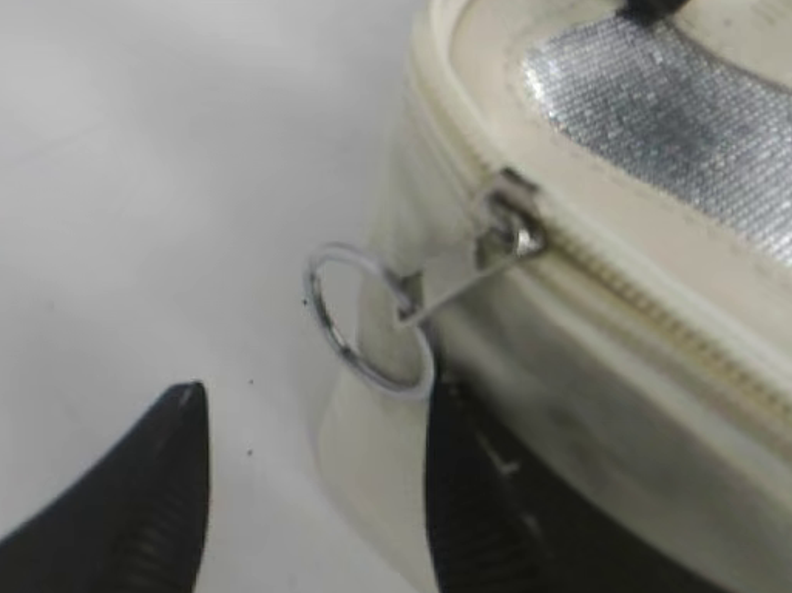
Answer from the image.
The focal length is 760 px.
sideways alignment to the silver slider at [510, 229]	right by 2.4 cm
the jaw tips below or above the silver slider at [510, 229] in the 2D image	below
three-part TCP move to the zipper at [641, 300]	right by 3.7 cm, up by 3.6 cm, back by 1.9 cm
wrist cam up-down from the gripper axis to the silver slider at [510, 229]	up by 4.1 cm
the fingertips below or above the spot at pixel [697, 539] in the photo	above
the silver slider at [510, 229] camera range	9.6 cm
